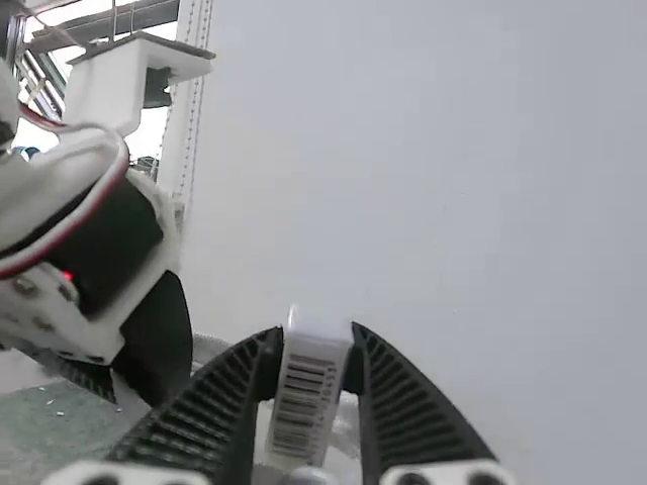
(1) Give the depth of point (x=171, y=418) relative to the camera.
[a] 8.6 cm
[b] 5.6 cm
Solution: a
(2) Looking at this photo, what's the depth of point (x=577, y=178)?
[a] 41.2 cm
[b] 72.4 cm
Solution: a
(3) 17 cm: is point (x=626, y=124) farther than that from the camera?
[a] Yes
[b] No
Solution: a
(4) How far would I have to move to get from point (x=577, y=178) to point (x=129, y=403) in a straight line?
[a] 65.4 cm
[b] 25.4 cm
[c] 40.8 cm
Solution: c
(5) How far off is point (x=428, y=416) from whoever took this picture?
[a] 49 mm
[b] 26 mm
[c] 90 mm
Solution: c
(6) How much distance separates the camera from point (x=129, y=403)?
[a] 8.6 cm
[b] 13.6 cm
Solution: b
